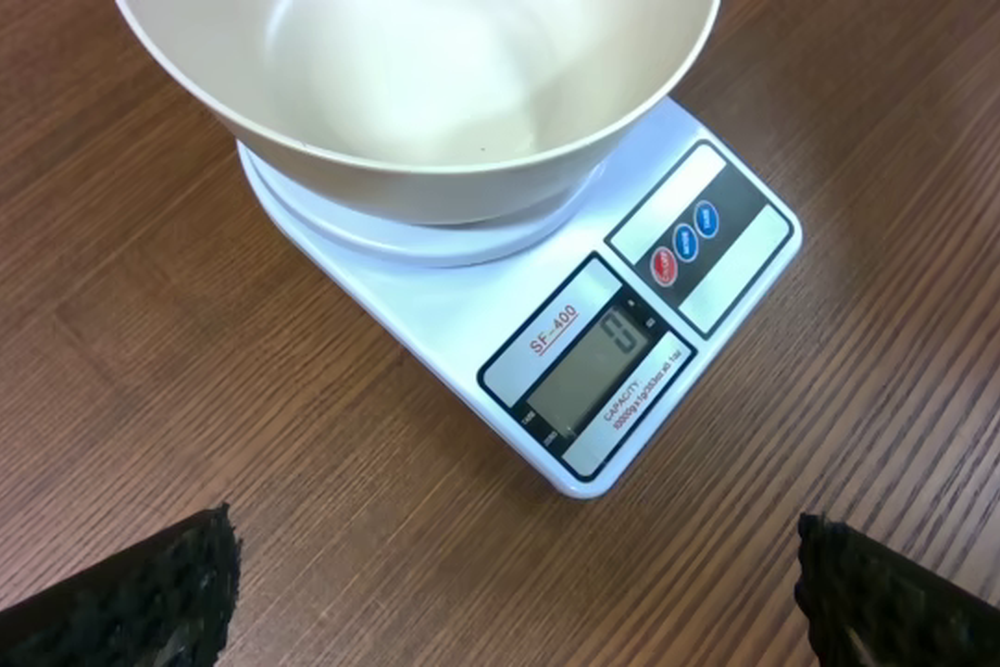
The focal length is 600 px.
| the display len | 5.0cm. |
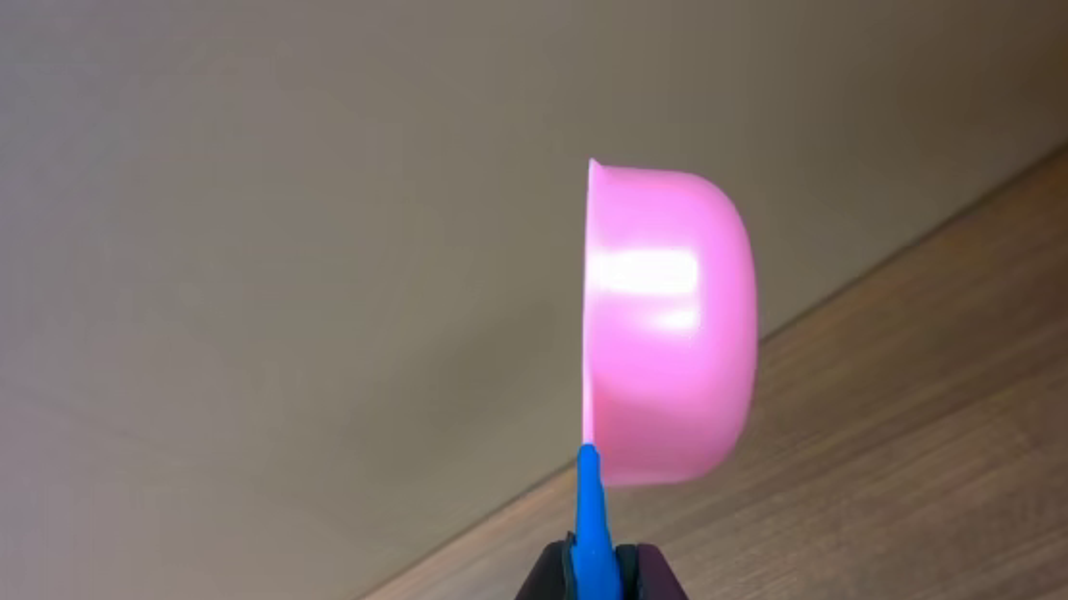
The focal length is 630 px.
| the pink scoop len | 6.2cm. |
